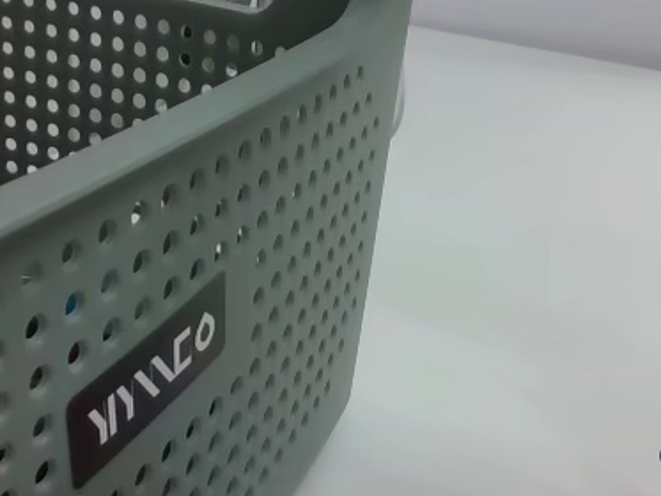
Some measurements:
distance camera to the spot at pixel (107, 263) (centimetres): 19.1
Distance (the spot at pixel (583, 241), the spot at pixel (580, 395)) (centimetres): 14.7
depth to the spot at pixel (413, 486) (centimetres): 36.2
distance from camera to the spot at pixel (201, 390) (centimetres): 24.4
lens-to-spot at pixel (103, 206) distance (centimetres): 18.4
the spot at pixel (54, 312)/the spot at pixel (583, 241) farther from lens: spot at pixel (583, 241)
